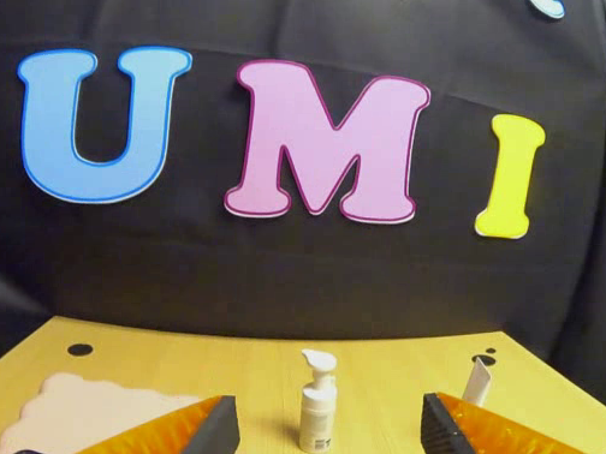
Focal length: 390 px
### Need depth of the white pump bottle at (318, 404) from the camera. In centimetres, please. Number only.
43.9

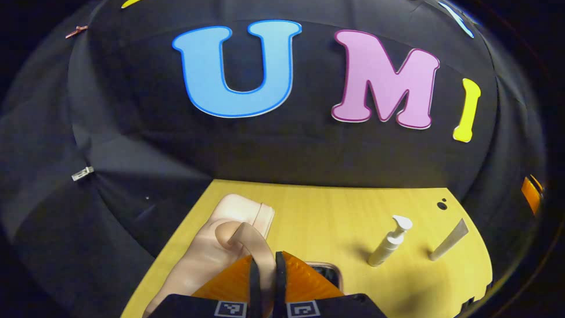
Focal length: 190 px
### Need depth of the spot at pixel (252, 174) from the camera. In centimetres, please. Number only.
64.0

